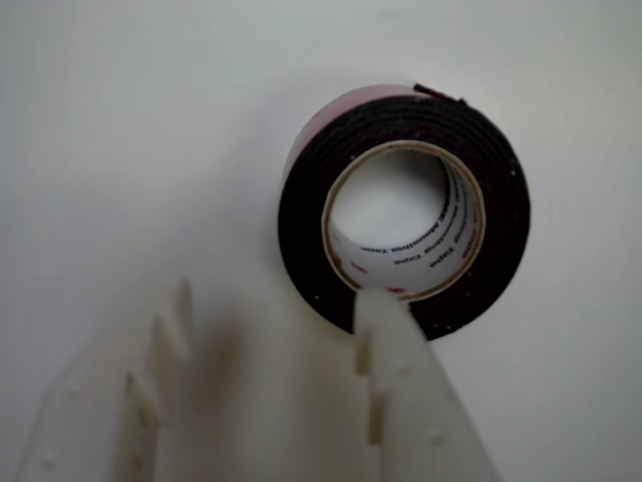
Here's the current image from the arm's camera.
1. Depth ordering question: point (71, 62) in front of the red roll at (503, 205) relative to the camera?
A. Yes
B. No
B.
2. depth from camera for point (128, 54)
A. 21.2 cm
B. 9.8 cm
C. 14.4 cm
C.
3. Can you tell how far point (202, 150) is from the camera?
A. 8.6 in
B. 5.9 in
B.
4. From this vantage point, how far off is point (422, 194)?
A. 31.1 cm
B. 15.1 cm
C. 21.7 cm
B.
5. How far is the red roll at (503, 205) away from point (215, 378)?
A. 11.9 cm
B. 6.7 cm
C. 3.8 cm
A.
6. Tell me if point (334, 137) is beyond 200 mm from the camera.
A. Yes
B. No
B.
